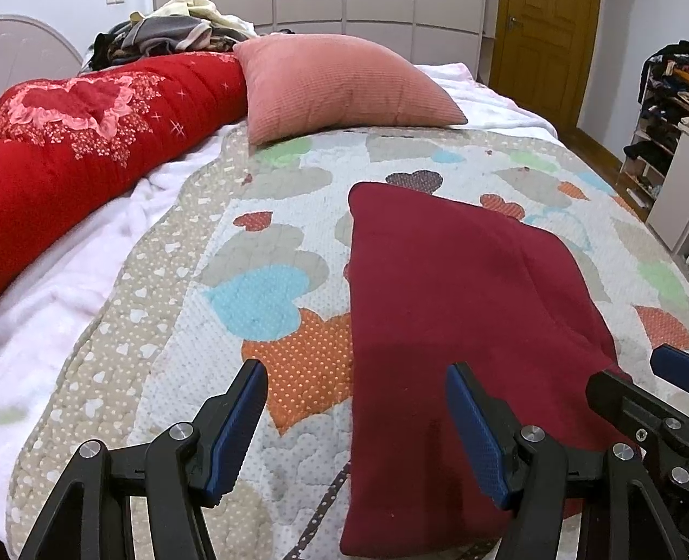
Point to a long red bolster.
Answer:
[67,150]

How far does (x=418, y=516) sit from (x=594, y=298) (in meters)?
0.29

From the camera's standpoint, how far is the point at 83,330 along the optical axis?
0.25 meters

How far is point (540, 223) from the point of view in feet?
1.19

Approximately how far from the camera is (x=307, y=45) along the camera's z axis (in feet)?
1.72

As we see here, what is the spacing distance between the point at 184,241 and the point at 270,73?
36.1 cm

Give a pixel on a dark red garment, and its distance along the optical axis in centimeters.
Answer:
(463, 323), 17.7 centimeters

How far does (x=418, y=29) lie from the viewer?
156.3 centimetres

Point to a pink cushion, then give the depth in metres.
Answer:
(338, 84), 0.487 metres

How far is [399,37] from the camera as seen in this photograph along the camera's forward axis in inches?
63.52

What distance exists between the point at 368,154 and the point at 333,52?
0.23 meters

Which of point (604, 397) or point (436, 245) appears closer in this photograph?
point (604, 397)

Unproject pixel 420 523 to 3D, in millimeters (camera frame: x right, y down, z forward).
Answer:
(32, 104, 112)

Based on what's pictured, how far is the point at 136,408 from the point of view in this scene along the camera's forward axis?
0.633ft

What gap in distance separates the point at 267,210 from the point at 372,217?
0.18 metres

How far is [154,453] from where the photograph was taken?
0.209ft

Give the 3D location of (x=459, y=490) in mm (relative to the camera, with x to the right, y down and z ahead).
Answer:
(50, 91, 118)

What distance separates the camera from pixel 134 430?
18.1cm

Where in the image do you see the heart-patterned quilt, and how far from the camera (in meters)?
(262,307), 0.269 meters

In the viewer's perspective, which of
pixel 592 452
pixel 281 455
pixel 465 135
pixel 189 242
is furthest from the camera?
pixel 465 135

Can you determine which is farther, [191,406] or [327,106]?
[327,106]
